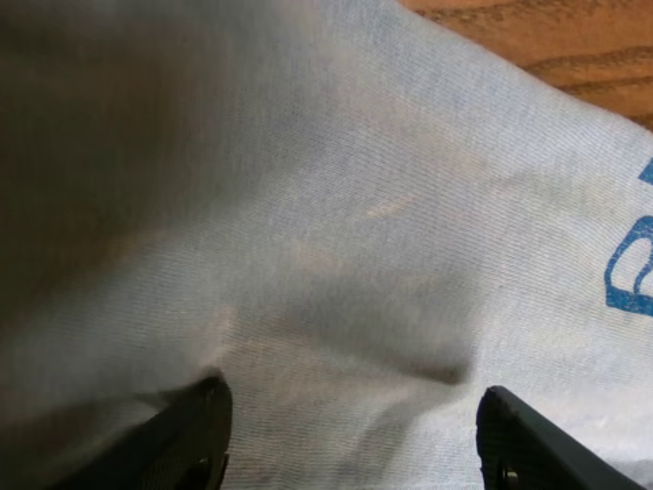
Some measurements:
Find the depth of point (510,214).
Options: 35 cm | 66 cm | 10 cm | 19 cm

10 cm

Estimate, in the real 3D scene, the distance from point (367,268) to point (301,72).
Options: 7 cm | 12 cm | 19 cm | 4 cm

4 cm

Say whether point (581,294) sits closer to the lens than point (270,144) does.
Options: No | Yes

No

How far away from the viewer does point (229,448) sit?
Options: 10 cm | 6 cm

10 cm

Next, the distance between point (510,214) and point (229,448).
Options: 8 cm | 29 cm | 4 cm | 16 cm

8 cm

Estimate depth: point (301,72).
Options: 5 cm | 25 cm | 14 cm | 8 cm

8 cm

